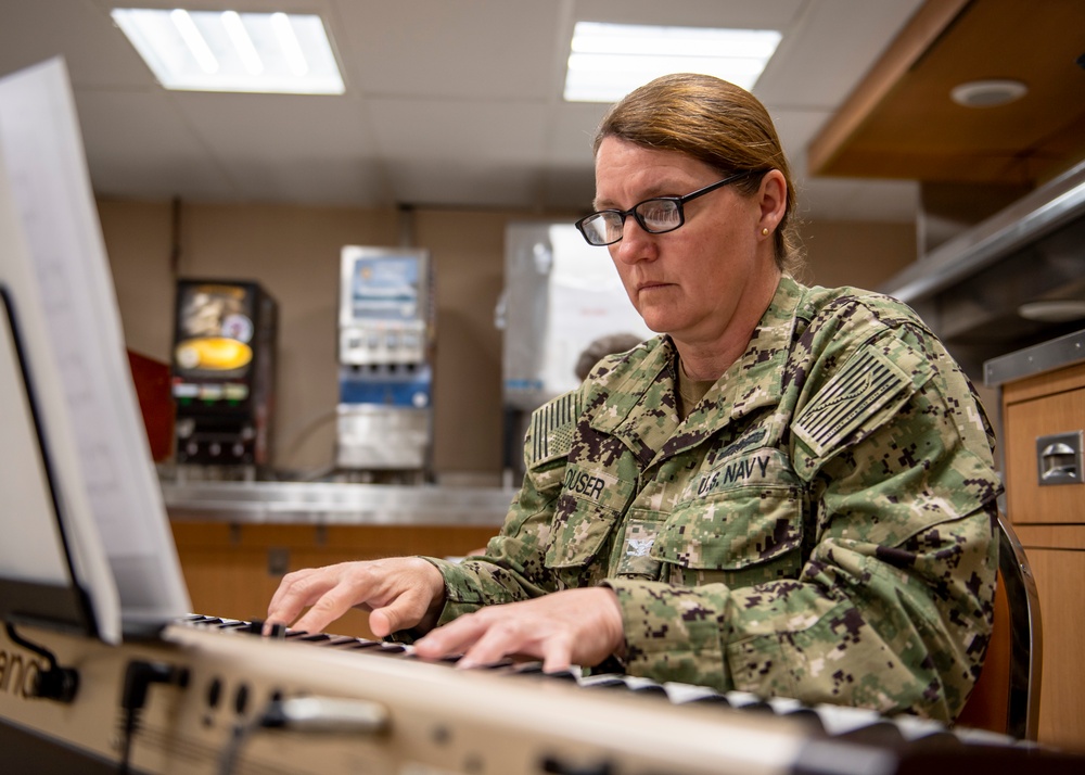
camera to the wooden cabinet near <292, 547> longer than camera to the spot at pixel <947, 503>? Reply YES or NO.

YES

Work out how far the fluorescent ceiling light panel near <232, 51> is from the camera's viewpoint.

The camera's distance to the fluorescent ceiling light panel near <232, 51> comes out to 4.70 m.

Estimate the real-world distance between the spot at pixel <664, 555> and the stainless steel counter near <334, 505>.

The real-world distance between the spot at pixel <664, 555> and the stainless steel counter near <334, 505> is approximately 2.32 m.

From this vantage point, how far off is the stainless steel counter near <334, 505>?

The camera is separated from the stainless steel counter near <334, 505> by 4.75 m.

